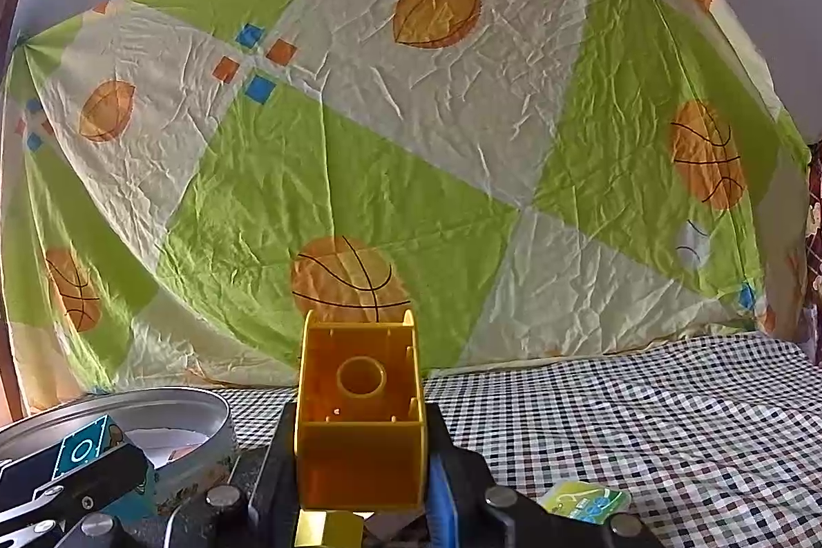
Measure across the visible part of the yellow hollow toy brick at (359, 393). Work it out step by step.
Real size ≈ 5.2 cm
Endpoints: (358, 321), (362, 513)
Size in pixels = √((362 - 358)² + (513 - 321)²) = 192 px
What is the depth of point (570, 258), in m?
0.49
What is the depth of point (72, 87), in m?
0.60
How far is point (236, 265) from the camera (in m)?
0.57
